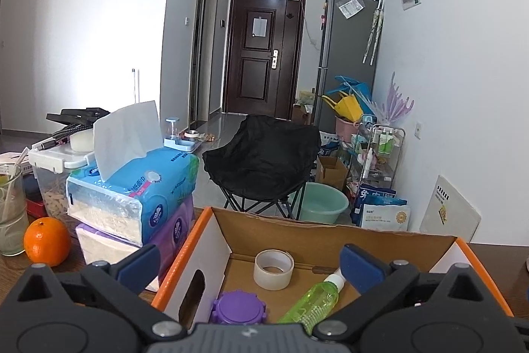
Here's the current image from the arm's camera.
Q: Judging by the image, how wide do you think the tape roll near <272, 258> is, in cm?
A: 4.2 centimetres.
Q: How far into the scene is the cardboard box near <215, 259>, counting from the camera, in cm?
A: 29.5 centimetres.
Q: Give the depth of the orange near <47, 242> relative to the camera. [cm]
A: 25.9 centimetres.
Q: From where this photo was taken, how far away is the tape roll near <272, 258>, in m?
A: 0.324 metres.
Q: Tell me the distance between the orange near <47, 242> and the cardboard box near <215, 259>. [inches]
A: 7.9 inches.
